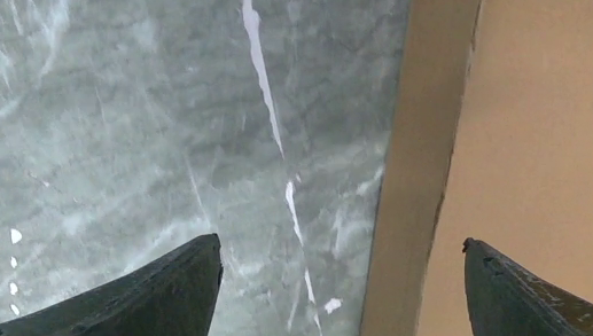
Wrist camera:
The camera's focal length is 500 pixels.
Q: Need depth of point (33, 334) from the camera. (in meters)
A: 0.081 m
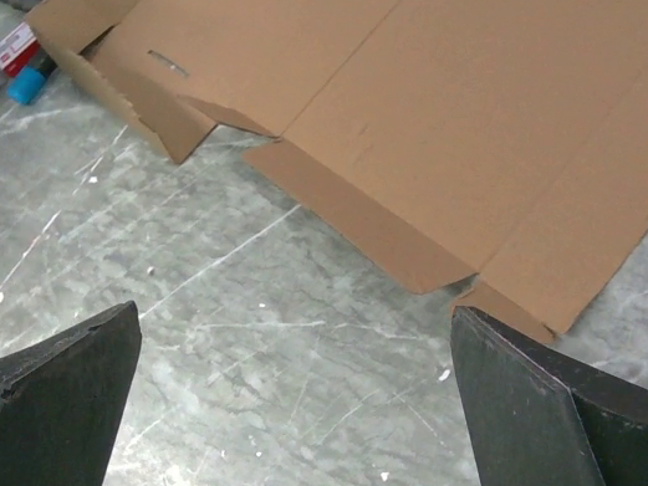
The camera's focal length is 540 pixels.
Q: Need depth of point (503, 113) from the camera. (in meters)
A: 0.373 m
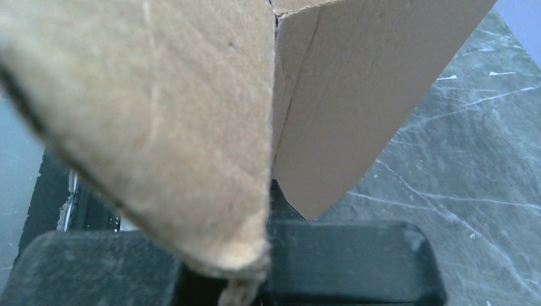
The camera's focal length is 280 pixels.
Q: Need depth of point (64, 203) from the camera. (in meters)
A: 0.359 m
